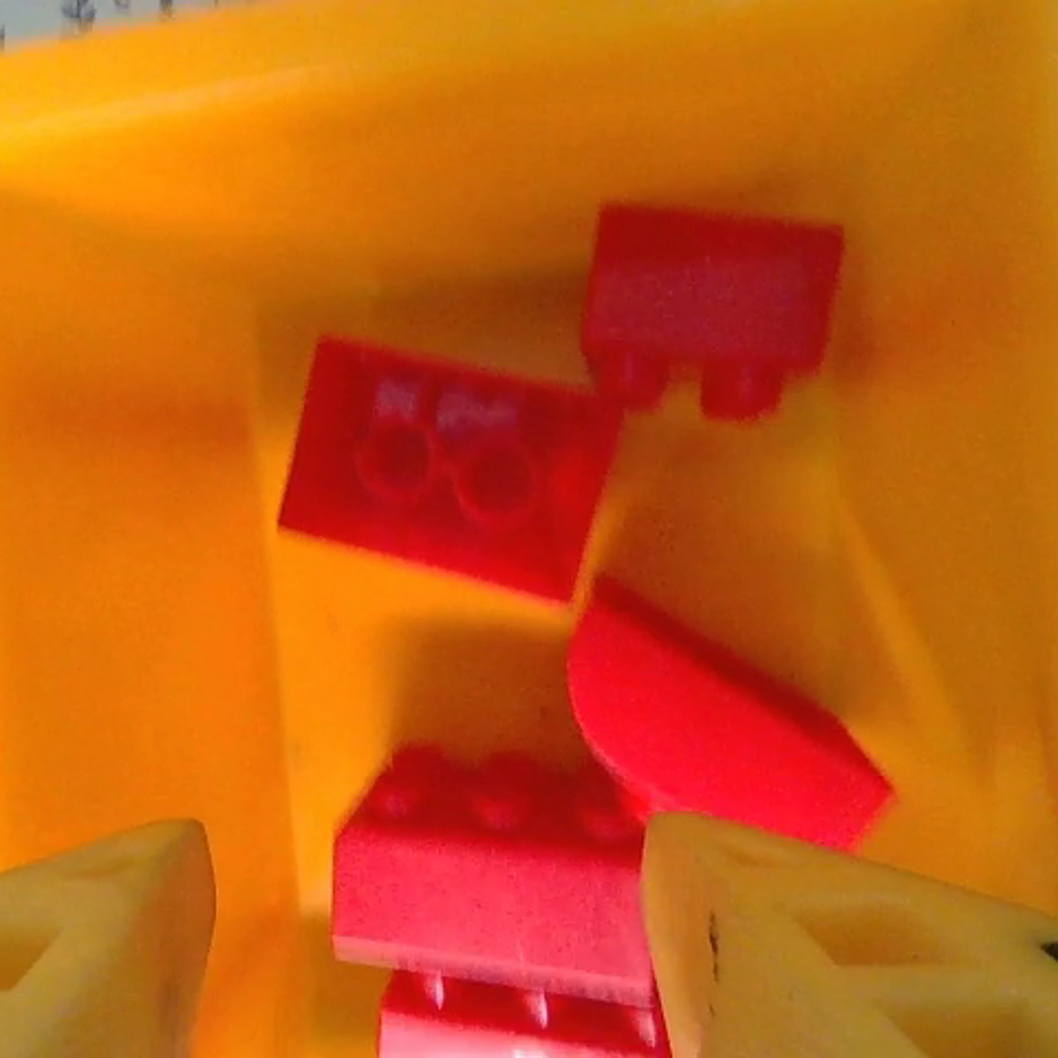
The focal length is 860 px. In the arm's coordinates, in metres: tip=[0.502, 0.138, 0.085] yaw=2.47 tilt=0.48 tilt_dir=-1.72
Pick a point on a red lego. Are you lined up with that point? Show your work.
Red lego: pixel (457, 468)
Where the gripper would land: (510, 717)
Offset right in the picture: about -0.003 m
Offset up in the picture: about 0.045 m
Picture right, in the arm's axes = (cos(yaw), sin(yaw)) = (cos(2.47), sin(2.47)) = (-0.783, 0.622)
Picture up, in the arm's axes = (-sin(yaw), cos(yaw)) = (-0.622, -0.783)
Move = offset right * picture right + offset up * picture up = -0.003 * (-0.783, 0.622) + 0.045 * (-0.622, -0.783) = (-0.026, -0.037) m
New position = tip + move = (0.502, 0.138) + (-0.026, -0.037) = (0.476, 0.101) m
Distance to move = sqrt((-0.026)^2 + (-0.037)^2) = 0.045 m
Lined up (within 0.02 m)? 0.045 >= 0.02, so no
